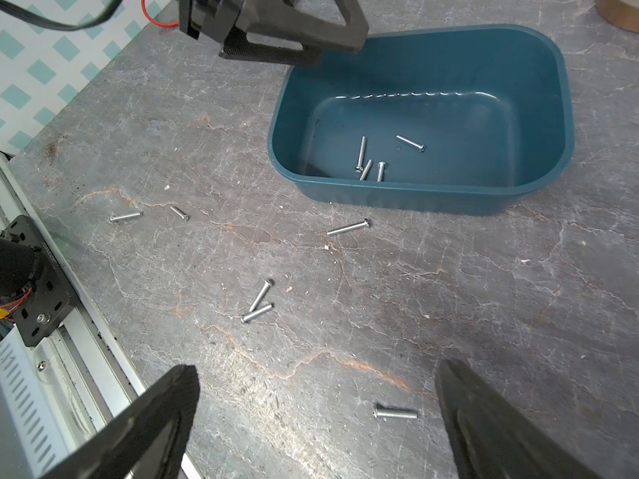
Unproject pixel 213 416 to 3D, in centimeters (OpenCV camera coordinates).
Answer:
(-9.8, 15.3, 25.1)

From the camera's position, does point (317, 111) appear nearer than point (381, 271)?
No

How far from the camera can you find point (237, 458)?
236 millimetres

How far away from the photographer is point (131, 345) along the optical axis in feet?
0.963

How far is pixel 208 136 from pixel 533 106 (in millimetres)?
377

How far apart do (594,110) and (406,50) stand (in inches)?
7.63

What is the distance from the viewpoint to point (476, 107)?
29.2cm

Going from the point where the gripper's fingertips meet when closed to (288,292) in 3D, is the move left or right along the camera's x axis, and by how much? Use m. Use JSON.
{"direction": "left", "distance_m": 0.031}

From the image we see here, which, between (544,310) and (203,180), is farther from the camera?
(203,180)

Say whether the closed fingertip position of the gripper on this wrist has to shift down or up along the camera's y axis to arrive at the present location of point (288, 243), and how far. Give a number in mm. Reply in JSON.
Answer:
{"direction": "up", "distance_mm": 44}

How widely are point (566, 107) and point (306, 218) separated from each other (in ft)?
0.768

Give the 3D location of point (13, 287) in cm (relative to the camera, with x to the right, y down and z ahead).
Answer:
(-37.5, 5.5, 32.5)

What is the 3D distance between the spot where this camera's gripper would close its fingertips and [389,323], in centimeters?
16.2

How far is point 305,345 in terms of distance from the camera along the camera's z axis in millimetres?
254

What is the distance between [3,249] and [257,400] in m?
0.347

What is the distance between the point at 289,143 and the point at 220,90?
19.7 centimetres

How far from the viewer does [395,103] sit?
31.9 centimetres

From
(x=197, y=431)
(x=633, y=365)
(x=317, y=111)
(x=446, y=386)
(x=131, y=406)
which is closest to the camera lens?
(x=131, y=406)

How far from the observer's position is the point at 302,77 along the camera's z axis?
0.984ft

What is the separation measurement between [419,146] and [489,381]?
8.41 inches

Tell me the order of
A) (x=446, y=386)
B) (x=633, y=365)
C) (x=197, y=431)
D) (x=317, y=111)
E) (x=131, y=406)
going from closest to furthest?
(x=131, y=406) → (x=446, y=386) → (x=633, y=365) → (x=197, y=431) → (x=317, y=111)

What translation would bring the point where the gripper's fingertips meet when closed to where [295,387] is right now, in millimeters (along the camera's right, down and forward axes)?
(-21, 76, 147)

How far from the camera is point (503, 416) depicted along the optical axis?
68mm

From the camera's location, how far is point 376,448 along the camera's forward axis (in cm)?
21.7

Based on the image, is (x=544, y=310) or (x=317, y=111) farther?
(x=317, y=111)

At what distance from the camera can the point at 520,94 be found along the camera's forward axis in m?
0.261

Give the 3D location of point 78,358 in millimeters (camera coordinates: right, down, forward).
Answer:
(-276, 126, 306)
